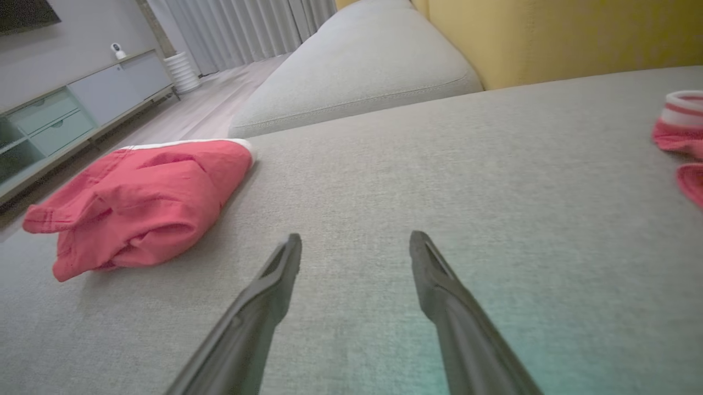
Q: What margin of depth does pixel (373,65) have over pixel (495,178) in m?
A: About 0.383 meters
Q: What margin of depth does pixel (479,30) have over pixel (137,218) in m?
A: About 0.362 meters
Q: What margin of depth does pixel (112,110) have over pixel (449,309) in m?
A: About 1.987 meters
